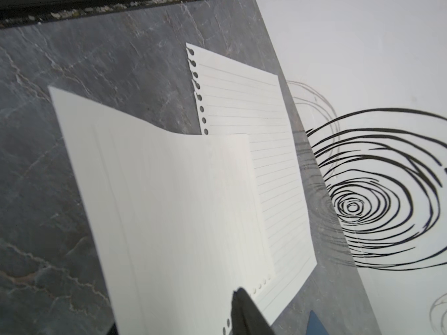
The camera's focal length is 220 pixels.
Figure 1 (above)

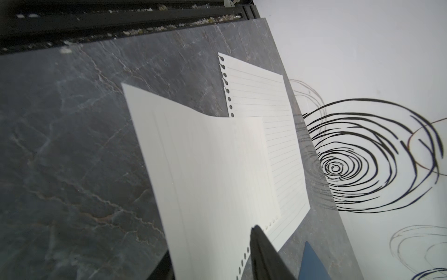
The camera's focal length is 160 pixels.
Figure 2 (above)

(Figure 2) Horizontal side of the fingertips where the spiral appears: right
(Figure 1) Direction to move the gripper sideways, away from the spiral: left.
